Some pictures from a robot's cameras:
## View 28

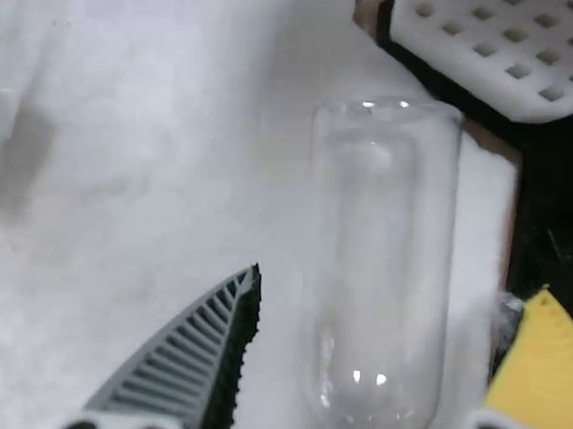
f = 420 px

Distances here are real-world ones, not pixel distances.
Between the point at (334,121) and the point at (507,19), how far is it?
The distance is about 6.1 cm.
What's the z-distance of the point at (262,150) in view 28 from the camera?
Somewhere near 15.5 cm.
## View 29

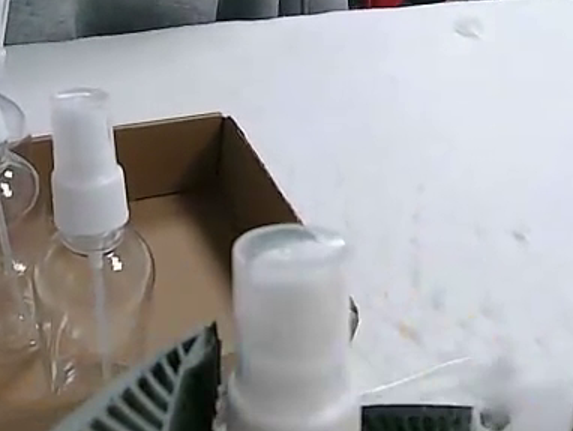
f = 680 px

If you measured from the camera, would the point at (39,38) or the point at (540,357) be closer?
Going with the point at (540,357).
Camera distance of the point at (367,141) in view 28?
Maybe 14.8 cm.
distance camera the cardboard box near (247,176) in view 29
42.3 cm or so.
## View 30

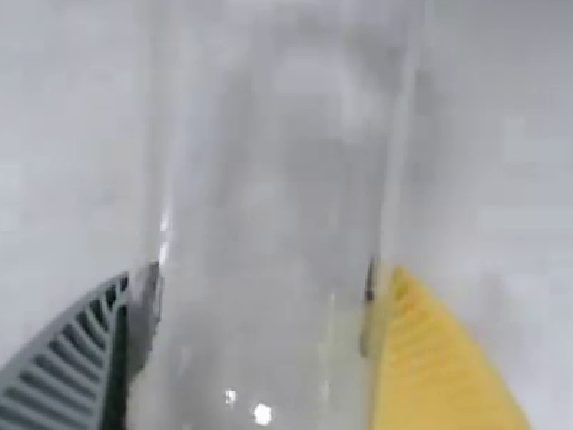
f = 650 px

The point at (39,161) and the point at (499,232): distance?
My estimate is 9.9 cm.
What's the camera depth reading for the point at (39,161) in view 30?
Roughly 14.0 cm from the viewpoint.
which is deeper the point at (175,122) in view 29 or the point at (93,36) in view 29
That's the point at (93,36) in view 29.
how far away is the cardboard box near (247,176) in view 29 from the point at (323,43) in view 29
Best guess: 27.6 cm.
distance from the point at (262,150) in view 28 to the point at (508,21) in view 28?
8.9 cm or so.
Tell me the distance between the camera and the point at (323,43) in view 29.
I'd say 65.1 cm.
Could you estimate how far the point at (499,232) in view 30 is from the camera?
Looks like 13.6 cm.
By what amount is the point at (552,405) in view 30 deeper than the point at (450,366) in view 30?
The point at (552,405) in view 30 is 2.2 cm farther back.
